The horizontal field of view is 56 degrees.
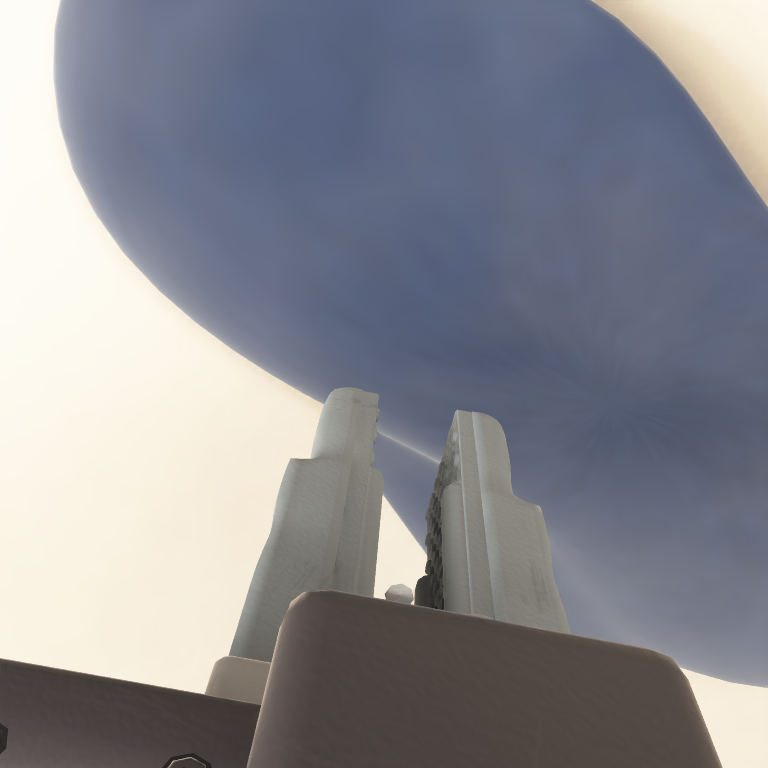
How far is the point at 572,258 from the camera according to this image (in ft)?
0.618

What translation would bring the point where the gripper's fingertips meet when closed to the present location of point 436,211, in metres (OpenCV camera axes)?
(0.009, -0.060, 0.029)

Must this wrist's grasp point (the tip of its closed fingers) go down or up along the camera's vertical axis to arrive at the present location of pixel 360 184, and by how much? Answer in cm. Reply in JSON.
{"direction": "up", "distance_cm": 6.7}

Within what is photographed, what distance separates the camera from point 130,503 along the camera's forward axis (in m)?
0.281

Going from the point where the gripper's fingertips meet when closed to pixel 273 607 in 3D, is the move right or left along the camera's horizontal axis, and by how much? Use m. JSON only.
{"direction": "left", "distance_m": 0.019}

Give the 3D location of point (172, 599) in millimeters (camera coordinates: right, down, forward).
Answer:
(-90, 92, 306)

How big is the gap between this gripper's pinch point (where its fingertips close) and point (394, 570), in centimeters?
14.0

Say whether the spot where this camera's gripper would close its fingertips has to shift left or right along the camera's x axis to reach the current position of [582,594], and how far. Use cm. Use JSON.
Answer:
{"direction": "right", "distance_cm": 6.7}

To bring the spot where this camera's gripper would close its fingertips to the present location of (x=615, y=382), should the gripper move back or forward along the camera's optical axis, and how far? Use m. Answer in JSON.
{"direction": "forward", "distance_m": 0.047}

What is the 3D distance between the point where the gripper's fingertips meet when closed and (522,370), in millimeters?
63

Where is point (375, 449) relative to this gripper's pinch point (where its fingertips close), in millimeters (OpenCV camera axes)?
(-7, 7, 93)

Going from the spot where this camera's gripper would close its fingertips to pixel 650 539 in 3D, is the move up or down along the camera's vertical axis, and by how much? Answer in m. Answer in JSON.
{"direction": "down", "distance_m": 0.034}

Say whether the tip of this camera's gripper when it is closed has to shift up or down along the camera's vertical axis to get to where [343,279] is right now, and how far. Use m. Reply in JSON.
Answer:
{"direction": "up", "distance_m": 0.044}

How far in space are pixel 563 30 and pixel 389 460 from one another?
0.143m

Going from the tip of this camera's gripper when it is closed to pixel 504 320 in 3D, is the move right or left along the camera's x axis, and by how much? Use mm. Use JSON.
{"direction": "right", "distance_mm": 29}

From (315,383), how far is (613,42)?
12.3 cm

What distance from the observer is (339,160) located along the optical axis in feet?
0.603

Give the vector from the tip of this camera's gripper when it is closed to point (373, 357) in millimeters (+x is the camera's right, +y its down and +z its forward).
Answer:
(-7, -23, 54)

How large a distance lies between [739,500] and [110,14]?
221 millimetres

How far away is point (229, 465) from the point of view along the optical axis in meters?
0.266
